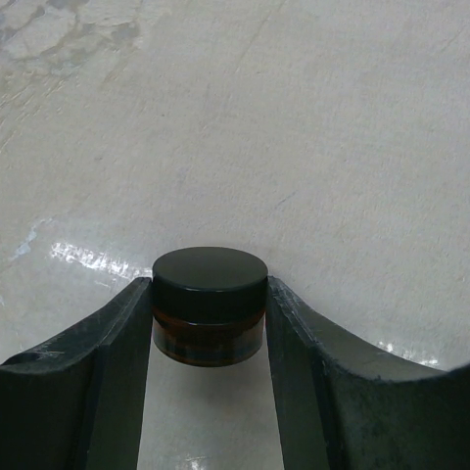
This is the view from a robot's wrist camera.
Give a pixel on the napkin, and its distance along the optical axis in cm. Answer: I can't spot any napkin.
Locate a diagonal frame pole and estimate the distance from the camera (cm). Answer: The camera can't see the diagonal frame pole from here.
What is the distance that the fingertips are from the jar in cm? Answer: Looks like 2.4 centimetres.
